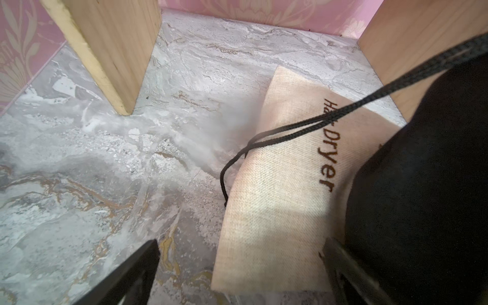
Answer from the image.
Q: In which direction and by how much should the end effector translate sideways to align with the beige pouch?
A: Right by 1 in.
